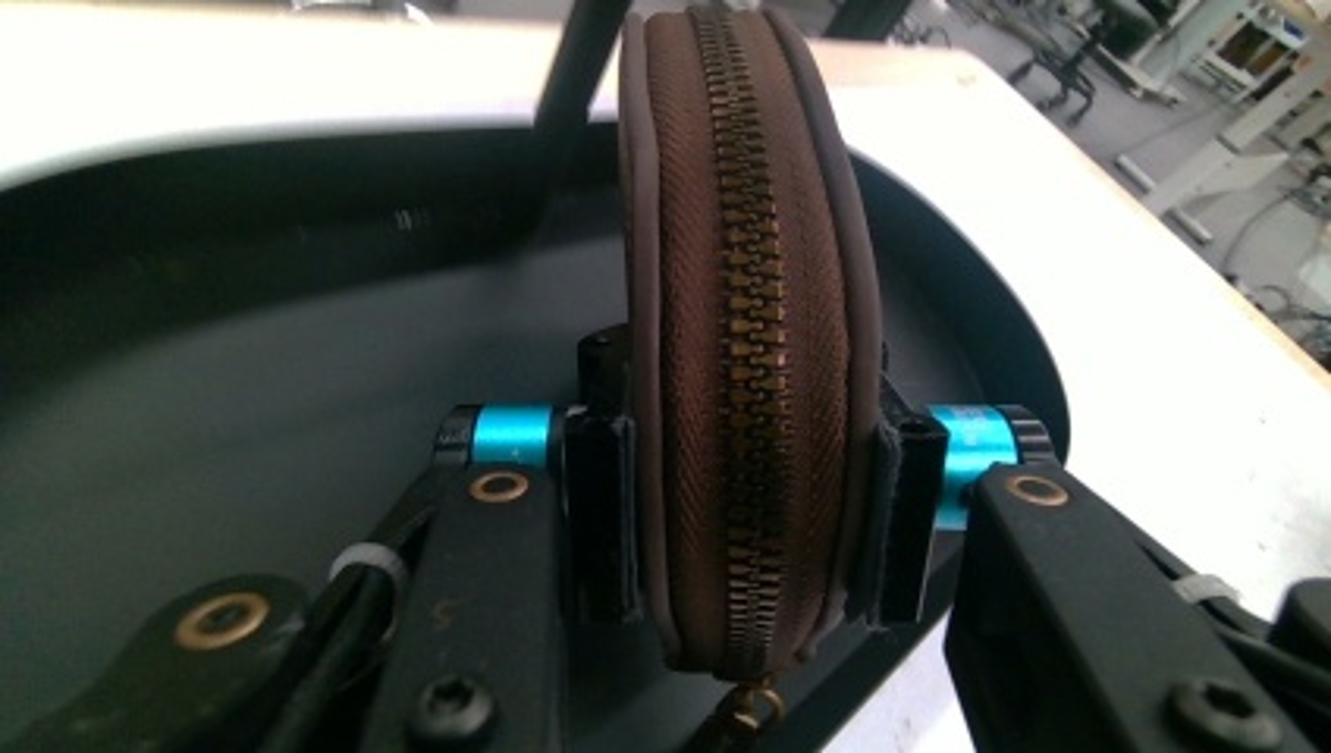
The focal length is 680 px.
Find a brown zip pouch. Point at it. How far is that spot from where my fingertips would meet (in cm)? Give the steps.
Where the fingertips would meet: at (723, 421), depth: about 11.4 cm
Brown zip pouch: at (754, 324), depth: about 7.8 cm
Forward = object depth - fingertip depth = 7.8 - 11.4 = -3.6 cm
Right of the fingertips: about 0.1 cm
Down from the fingertips: about -1.3 cm
Straight-line distance = sqrt(forward^2 + right^2 + down^2) = sqrt((-3.6)^2 + 0.1^2 + (-1.3)^2) = 3.8 cm
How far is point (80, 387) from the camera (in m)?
0.124
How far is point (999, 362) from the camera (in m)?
0.238
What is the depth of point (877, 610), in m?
0.085
